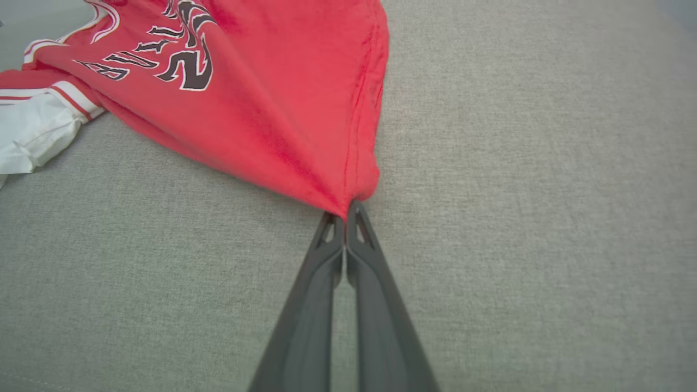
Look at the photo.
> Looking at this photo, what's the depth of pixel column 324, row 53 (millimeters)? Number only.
219
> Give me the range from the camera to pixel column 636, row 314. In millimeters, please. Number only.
130
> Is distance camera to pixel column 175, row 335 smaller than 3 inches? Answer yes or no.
No.
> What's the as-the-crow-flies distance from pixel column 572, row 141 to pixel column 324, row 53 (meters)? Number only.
0.192
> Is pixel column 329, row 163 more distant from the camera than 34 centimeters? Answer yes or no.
No.
